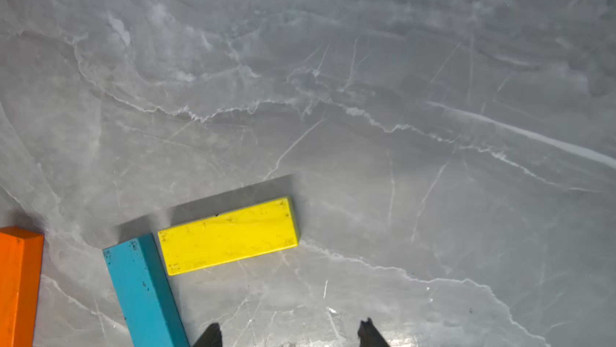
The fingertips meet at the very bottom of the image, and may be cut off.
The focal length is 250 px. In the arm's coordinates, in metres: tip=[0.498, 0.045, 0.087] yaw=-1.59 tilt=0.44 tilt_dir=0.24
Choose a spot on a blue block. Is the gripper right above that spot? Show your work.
Blue block: pixel (137, 273)
Where the gripper would land: (306, 273)
Gap right in the picture ≈ -0.113 m
Gap up in the picture ≈ 0.000 m
Picture right, in the arm's axes = (cos(yaw), sin(yaw)) = (cos(-1.59), sin(-1.59)) = (-0.019, -1.000)
Picture up, in the arm's axes = (-sin(yaw), cos(yaw)) = (1.000, -0.019)
Move = gap right × picture right + gap up × picture up = -0.113 × (-0.019, -1.000) + 0.000 × (1.000, -0.019) = (0.002, 0.113) m
New position = tip + move = (0.498, 0.045) + (0.002, 0.113) = (0.500, 0.158) m
Distance to move = √(0.002² + 0.113²) = 0.113 m
Lined up (within 0.02 m)? 0.113 ≥ 0.02, so no
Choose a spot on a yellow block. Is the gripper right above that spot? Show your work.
Yellow block: pixel (251, 232)
Where the gripper would land: (306, 273)
Gap right in the picture ≈ -0.034 m
Gap up in the picture ≈ 0.028 m
Picture right, in the arm's axes = (cos(yaw), sin(yaw)) = (cos(-1.59), sin(-1.59)) = (-0.019, -1.000)
Picture up, in the arm's axes = (-sin(yaw), cos(yaw)) = (1.000, -0.019)
Move = gap right × picture right + gap up × picture up = -0.034 × (-0.019, -1.000) + 0.028 × (1.000, -0.019) = (0.029, 0.033) m
New position = tip + move = (0.498, 0.045) + (0.029, 0.033) = (0.527, 0.078) m
Distance to move = √(0.029² + 0.033²) = 0.044 m
Lined up (within 0.02 m)? 0.044 ≥ 0.02, so no
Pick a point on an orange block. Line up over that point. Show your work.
Orange block: pixel (15, 245)
Where the gripper would land: (306, 273)
Gap right in the picture ≈ -0.208 m
Gap up in the picture ≈ 0.014 m
Picture right, in the arm's axes = (cos(yaw), sin(yaw)) = (cos(-1.59), sin(-1.59)) = (-0.019, -1.000)
Picture up, in the arm's axes = (-sin(yaw), cos(yaw)) = (1.000, -0.019)
Move = gap right × picture right + gap up × picture up = -0.208 × (-0.019, -1.000) + 0.014 × (1.000, -0.019) = (0.018, 0.208) m
New position = tip + move = (0.498, 0.045) + (0.018, 0.208) = (0.516, 0.253) m
Distance to move = √(0.018² + 0.208²) = 0.209 m
Lined up to begin with (within 0.02 m)? 0.209 ≥ 0.02, so no
